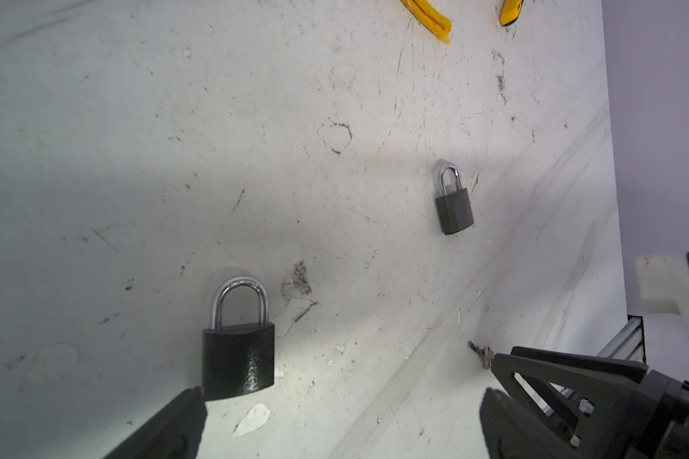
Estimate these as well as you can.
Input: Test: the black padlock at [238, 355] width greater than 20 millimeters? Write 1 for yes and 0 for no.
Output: 1
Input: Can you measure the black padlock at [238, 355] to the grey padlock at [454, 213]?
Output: Looks like 17.4 centimeters.
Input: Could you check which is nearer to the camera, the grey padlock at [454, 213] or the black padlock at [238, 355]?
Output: Pretty sure it's the black padlock.
